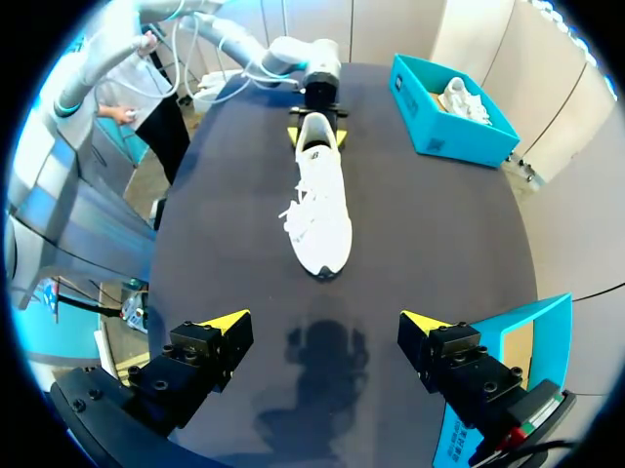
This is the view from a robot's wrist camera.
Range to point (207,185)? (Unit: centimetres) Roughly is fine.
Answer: 42
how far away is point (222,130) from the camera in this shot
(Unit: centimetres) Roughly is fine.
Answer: 49
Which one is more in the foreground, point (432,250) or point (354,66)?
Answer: point (432,250)
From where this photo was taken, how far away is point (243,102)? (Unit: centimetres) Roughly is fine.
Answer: 54
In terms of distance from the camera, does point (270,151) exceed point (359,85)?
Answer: no
